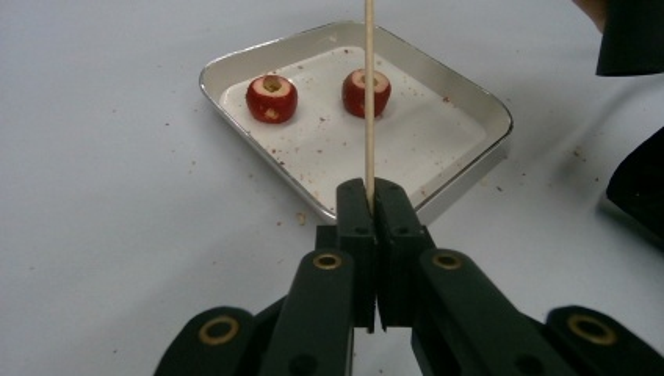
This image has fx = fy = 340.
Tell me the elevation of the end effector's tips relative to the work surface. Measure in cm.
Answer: 4.8 cm
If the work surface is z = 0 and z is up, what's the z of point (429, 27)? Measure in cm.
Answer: 0.0 cm
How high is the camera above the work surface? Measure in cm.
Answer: 13.7 cm
